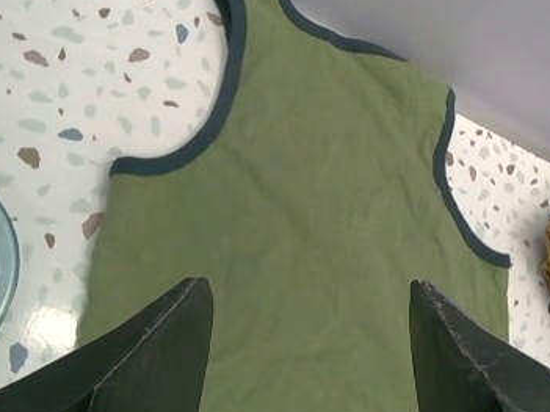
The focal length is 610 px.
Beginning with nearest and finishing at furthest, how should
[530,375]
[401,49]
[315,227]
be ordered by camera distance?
[530,375]
[315,227]
[401,49]

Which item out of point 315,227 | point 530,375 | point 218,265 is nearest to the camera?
point 530,375

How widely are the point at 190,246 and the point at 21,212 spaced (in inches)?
5.54

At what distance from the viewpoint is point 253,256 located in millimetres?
589

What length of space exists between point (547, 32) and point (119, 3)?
0.45 meters

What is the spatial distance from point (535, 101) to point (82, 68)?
55.0 centimetres

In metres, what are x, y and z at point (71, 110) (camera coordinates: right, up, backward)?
(-0.174, 0.083, -0.545)

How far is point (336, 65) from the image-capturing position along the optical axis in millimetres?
694

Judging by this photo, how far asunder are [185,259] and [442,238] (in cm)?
30.9

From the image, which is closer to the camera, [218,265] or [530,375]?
[530,375]

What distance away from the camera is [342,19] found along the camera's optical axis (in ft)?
2.29

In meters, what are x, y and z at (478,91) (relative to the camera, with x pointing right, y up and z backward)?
(0.266, 0.150, -0.772)

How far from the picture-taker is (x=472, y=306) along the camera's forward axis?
2.299 ft

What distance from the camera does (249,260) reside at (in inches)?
23.12

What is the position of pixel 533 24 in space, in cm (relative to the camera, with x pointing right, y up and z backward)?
(28.4, 20.0, -63.9)

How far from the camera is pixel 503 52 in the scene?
0.69 m

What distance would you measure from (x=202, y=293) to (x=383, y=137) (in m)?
0.59

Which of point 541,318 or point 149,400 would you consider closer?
point 149,400

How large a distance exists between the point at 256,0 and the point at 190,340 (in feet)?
1.90

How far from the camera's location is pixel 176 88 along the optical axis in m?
0.60

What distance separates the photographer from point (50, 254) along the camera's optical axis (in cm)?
51.0

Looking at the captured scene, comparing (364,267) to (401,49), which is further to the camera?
(401,49)

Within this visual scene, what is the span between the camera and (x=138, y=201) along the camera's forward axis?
553mm
